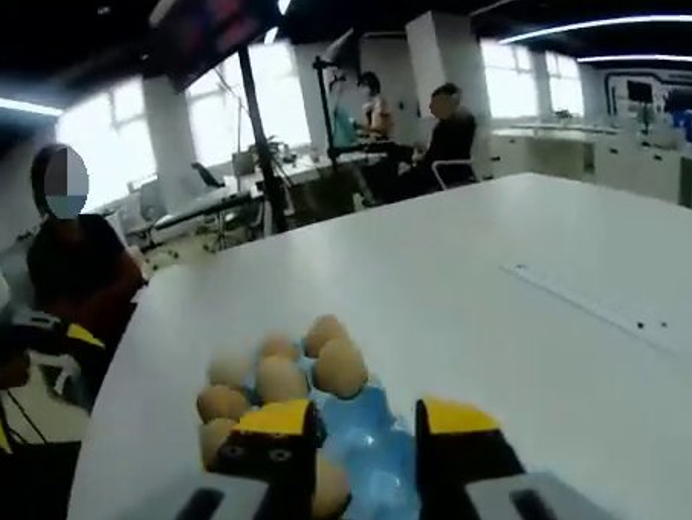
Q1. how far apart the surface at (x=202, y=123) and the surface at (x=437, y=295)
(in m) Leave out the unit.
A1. 4.690

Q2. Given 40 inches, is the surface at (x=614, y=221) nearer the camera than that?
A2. Yes.

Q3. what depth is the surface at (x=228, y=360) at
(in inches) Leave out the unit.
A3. 10.5

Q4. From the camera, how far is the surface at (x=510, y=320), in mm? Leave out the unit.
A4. 314

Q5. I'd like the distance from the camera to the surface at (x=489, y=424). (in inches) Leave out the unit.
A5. 3.4

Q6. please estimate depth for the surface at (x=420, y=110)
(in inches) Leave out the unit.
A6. 172.1

